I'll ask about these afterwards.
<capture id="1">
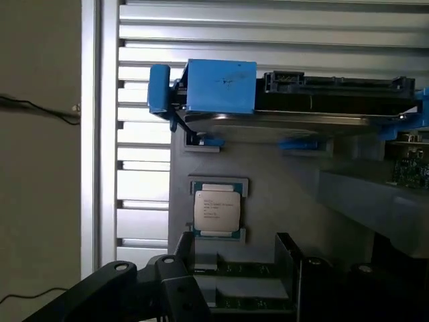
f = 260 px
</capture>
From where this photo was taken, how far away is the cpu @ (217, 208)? Roughly 24 cm.
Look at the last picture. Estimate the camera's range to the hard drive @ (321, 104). 10 cm from the camera.
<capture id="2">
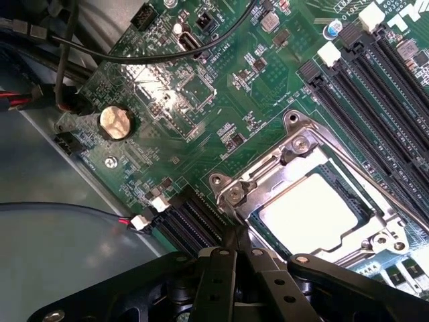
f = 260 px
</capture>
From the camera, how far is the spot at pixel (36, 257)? It's roughly 12 cm from the lens.
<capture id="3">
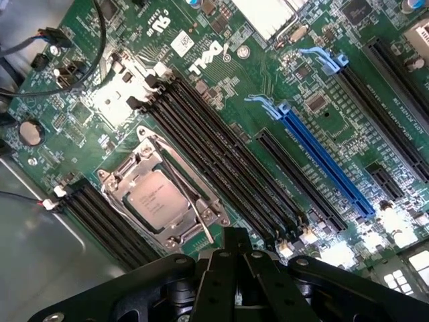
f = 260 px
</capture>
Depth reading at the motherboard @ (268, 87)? About 17 cm from the camera.
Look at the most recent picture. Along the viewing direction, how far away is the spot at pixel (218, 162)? Estimated at 19 cm.
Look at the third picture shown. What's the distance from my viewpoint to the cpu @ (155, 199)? About 21 cm from the camera.
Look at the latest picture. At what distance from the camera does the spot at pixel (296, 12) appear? Maybe 15 cm.
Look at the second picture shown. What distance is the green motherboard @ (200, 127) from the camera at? Somewhere near 15 cm.
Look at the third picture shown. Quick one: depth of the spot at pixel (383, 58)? The camera is 15 cm from the spot at pixel (383, 58).
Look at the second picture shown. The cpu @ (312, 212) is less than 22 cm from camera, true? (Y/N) Y.
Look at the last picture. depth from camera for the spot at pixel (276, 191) About 19 cm.
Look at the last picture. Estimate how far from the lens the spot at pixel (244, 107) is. Depth: 18 cm.
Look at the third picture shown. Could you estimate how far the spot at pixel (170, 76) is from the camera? It's about 17 cm away.
